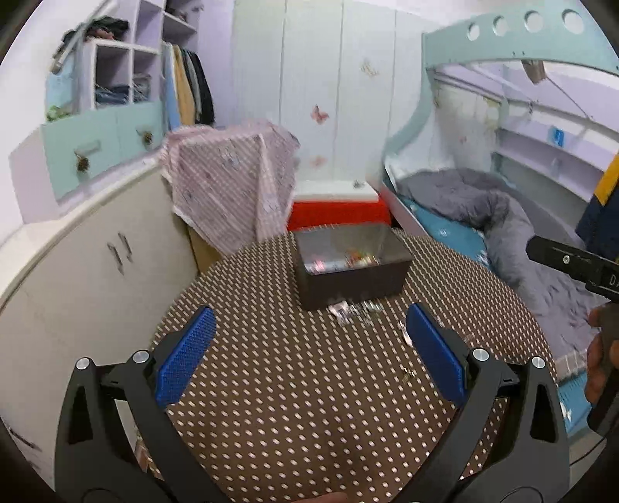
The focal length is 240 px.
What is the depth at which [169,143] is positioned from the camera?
87.4 centimetres

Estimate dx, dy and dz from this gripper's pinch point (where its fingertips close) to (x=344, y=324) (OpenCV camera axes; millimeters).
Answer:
(41, 68, 145)

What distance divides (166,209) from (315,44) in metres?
1.39

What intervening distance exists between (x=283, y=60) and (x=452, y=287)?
1637mm

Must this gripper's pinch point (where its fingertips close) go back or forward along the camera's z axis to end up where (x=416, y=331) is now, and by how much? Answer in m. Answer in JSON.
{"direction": "back", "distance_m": 0.036}

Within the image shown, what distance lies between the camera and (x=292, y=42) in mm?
1196

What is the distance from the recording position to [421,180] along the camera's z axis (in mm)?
1375

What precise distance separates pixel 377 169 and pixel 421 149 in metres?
0.41

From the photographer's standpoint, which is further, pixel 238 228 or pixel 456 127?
pixel 456 127

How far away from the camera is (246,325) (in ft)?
0.88

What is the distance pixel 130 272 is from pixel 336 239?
74.0cm

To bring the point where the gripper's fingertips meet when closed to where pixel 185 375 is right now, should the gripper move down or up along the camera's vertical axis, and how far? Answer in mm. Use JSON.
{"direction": "down", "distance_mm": 17}

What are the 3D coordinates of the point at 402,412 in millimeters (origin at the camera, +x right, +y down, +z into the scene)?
(89, 166, 173)

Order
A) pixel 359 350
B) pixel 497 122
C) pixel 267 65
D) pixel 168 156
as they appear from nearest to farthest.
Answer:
pixel 359 350 → pixel 168 156 → pixel 267 65 → pixel 497 122

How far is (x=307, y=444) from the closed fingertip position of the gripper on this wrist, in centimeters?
14.5

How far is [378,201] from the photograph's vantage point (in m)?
1.49

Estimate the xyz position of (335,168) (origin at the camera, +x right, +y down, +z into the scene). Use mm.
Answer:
(180, -521, 1706)

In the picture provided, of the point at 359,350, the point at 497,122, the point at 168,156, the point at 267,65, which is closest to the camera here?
the point at 359,350

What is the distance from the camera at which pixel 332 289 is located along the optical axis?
10.95 inches

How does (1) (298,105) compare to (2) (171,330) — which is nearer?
(2) (171,330)

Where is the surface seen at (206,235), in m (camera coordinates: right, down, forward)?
(-0.504, -0.019, 1.081)

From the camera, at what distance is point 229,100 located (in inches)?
52.06

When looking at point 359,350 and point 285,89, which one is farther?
point 285,89

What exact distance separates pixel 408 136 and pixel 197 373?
183.4 centimetres

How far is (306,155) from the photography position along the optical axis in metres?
1.64

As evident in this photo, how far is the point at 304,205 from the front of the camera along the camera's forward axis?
1.47m

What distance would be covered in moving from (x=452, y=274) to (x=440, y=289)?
0.182 ft
